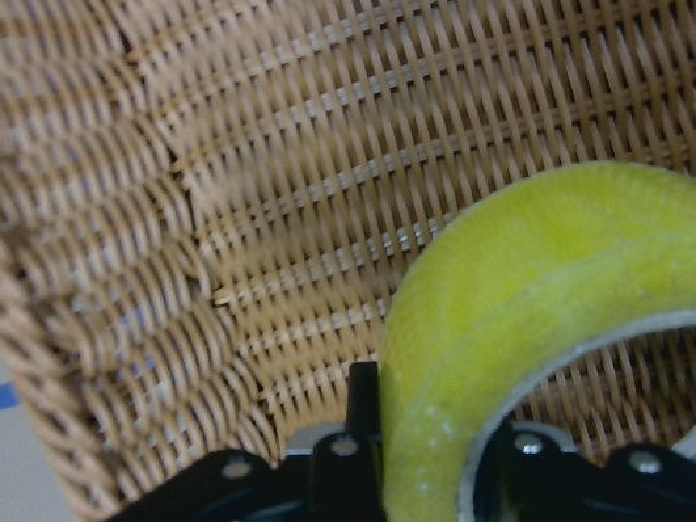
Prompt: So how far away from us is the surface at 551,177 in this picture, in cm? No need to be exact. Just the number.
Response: 13

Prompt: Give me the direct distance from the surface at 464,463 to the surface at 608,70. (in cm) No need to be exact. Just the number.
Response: 13

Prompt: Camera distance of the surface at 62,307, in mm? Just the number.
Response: 174

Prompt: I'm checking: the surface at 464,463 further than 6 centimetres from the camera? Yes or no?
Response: Yes

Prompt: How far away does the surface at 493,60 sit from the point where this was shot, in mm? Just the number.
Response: 186

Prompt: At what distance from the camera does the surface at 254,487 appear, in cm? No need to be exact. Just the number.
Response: 10

